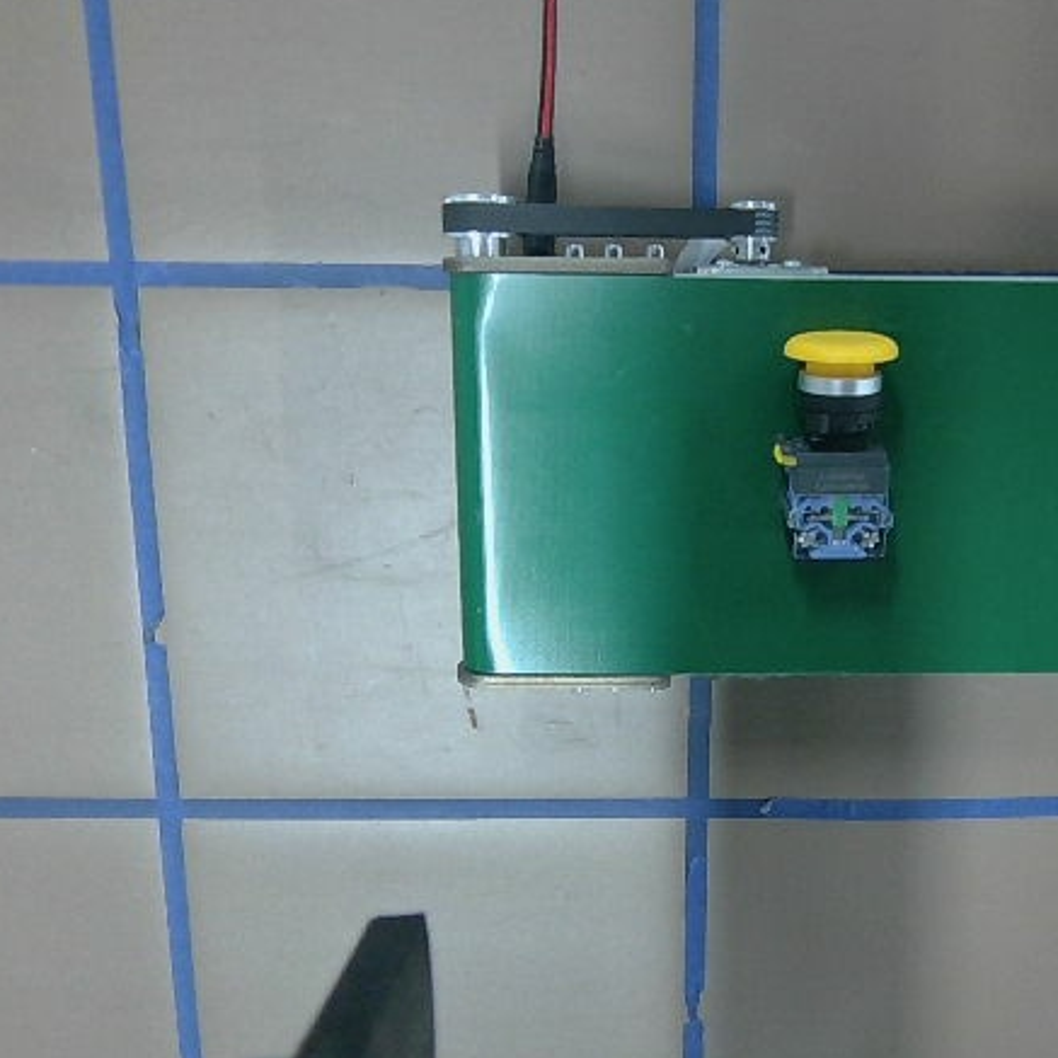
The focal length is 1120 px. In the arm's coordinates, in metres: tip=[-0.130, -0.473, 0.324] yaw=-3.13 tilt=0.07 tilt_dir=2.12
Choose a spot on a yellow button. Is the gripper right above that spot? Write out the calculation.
Yellow button: at (838, 439)
Spot straight below the gripper: (690, 563)
Error right in the picture ≈ 0.053 m
Error up in the picture ≈ 0.046 m
Picture right, in the arm's axes = (cos(yaw), sin(yaw)) = (cos(-3.13), sin(-3.13)) = (-1.000, -0.012)
Picture up, in the arm's axes = (-sin(yaw), cos(yaw)) = (0.012, -1.000)
Move = error right × picture right + error up × picture up = 0.053 × (-1.000, -0.012) + 0.046 × (0.012, -1.000) = (-0.052, -0.047) m
Target = tip + move = (-0.130, -0.473) + (-0.052, -0.047) = (-0.182, -0.520) m
Distance to move = √((-0.052)² + (-0.047)²) = 0.070 m
Lined up (within 0.02 m)? 0.070 ≥ 0.02, so no
